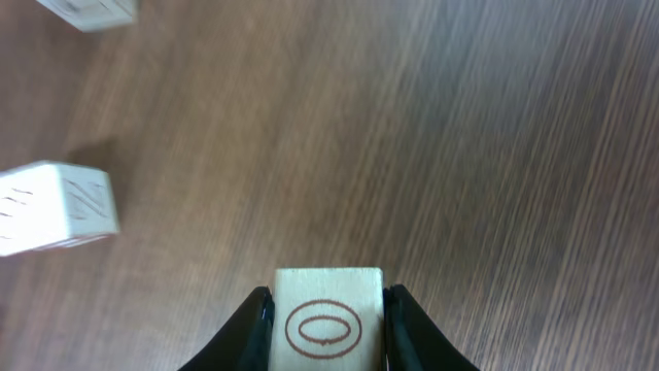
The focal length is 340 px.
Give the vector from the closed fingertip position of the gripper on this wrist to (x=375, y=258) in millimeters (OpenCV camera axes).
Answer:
(21, -1, 57)

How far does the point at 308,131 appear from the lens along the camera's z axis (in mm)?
158

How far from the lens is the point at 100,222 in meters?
0.148

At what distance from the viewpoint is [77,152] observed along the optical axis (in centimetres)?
16.3

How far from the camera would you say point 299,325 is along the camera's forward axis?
0.089 m

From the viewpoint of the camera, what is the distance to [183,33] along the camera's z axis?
16.4 centimetres

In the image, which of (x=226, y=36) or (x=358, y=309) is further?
(x=226, y=36)

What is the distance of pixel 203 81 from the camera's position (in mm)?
162

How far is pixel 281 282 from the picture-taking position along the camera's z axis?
94 mm

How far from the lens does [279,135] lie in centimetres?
15.8

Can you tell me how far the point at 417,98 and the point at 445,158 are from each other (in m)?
0.031

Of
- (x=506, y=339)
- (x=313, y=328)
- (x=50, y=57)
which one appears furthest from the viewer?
(x=50, y=57)

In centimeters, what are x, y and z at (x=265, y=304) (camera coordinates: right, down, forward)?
(-1.6, 2.9, 8.3)

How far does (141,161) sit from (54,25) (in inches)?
3.37

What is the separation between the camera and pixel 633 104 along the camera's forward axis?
15.1 cm

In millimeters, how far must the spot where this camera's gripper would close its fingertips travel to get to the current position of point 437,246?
75

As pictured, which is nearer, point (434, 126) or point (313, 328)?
point (313, 328)

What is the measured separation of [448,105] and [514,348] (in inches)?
4.44

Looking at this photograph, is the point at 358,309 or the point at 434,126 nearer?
the point at 358,309

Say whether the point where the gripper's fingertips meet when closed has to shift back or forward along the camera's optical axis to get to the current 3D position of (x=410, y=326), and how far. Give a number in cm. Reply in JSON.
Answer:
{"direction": "back", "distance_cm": 2.5}

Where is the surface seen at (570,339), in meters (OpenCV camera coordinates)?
(0.106, 0.067, 0.145)

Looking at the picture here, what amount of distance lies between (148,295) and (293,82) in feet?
0.399

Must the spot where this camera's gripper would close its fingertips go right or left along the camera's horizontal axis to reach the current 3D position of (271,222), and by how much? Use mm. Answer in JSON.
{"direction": "left", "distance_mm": 27}

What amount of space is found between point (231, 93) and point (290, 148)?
1.58 inches

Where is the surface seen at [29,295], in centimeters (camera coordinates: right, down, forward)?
(-14.5, 5.3, 16.0)

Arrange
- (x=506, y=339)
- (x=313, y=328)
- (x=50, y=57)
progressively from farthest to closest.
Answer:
(x=50, y=57), (x=506, y=339), (x=313, y=328)

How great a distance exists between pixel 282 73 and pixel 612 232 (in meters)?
0.167
